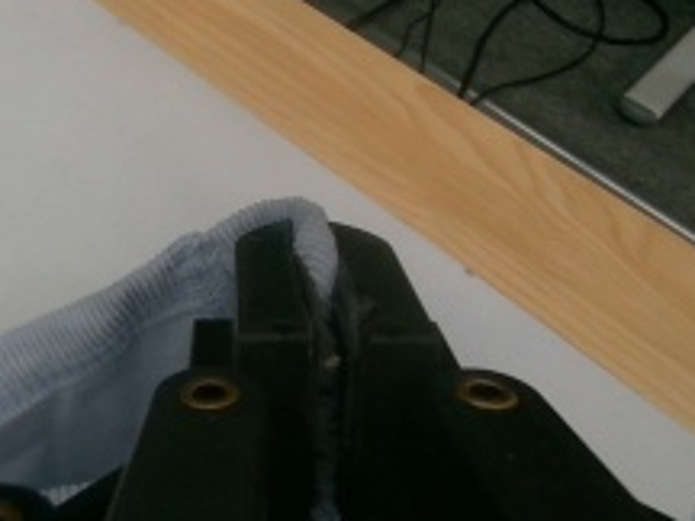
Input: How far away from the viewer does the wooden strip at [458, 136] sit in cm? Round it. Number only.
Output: 35
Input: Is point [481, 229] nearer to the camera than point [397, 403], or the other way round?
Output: point [397, 403]
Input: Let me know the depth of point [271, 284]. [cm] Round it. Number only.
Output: 9
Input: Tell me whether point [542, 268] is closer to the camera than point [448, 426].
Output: No
